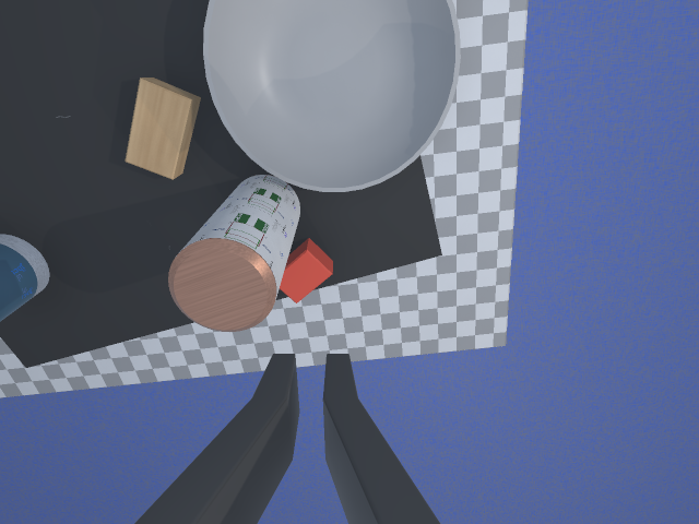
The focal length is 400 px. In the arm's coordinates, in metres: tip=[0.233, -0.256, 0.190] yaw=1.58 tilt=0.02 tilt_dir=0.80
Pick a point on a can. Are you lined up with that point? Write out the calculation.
Can: at (237, 257)
Going straight down, the gripper lands at: (330, 190)
Offset right in the picture ≈ -0.041 m
Offset up in the picture ≈ -0.004 m
Picture right, in the arm's axes = (cos(yaw), sin(yaw)) = (cos(1.58), sin(1.58)) = (-0.009, 1.000)
Picture up, in the arm's axes = (-sin(yaw), cos(yaw)) = (-1.000, -0.009)
Move = offset right × picture right + offset up × picture up = -0.041 × (-0.009, 1.000) + (-0.004) × (-1.000, -0.009) = (0.004, -0.041) m
Target = tip + move = (0.233, -0.256) + (0.004, -0.041) = (0.237, -0.297) m
Distance to move = √(0.004² + (-0.041)²) = 0.041 m
Lined up (within 0.02 m)? 0.041 ≥ 0.02, so no
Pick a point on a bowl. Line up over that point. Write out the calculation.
Bowl: at (332, 84)
Going straight down, the gripper lands at: (330, 190)
Offset right in the picture ≈ 0.003 m
Offset up in the picture ≈ 0.065 m
Picture right, in the arm's axes = (cos(yaw), sin(yaw)) = (cos(1.58), sin(1.58)) = (-0.009, 1.000)
Picture up, in the arm's axes = (-sin(yaw), cos(yaw)) = (-1.000, -0.009)
Move = offset right × picture right + offset up × picture up = 0.003 × (-0.009, 1.000) + 0.065 × (-1.000, -0.009) = (-0.065, 0.002) m
Target = tip + move = (0.233, -0.256) + (-0.065, 0.002) = (0.168, -0.254) m
Distance to move = √((-0.065)² + 0.002²) = 0.065 m
Already lined up (within 0.02 m)? 0.065 ≥ 0.02, so no
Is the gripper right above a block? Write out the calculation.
Block: at (305, 271)
Going straight down, the gripper lands at: (330, 190)
Offset right in the picture ≈ -0.022 m
Offset up in the picture ≈ -0.067 m
Picture right, in the arm's axes = (cos(yaw), sin(yaw)) = (cos(1.58), sin(1.58)) = (-0.009, 1.000)
Picture up, in the arm's axes = (-sin(yaw), cos(yaw)) = (-1.000, -0.009)
Move = offset right × picture right + offset up × picture up = -0.022 × (-0.009, 1.000) + (-0.067) × (-1.000, -0.009) = (0.067, -0.021) m
Target = tip + move = (0.233, -0.256) + (0.067, -0.021) = (0.300, -0.277) m
Distance to move = √(0.067² + (-0.021)²) = 0.070 m
Lined up (within 0.02 m)? 0.070 ≥ 0.02, so no
